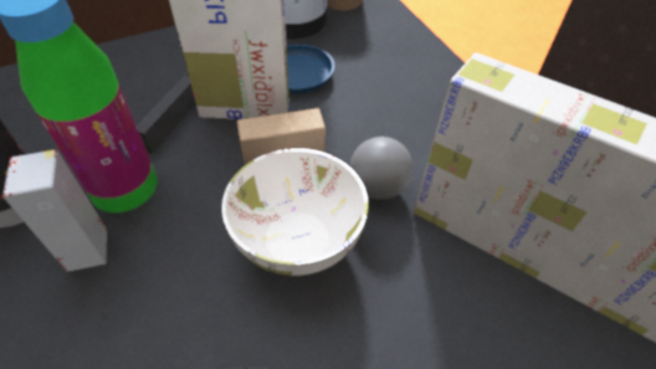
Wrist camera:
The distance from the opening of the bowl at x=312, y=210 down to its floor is 37 millimeters.
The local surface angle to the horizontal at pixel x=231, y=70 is 90°.
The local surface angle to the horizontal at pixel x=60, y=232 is 90°.
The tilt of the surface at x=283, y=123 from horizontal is 0°.
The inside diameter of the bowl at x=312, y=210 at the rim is 77 millimeters.
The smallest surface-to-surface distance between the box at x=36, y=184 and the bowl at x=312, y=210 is 77 millimeters.
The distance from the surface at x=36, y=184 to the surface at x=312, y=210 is 154 millimeters.
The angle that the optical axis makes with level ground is 50°.
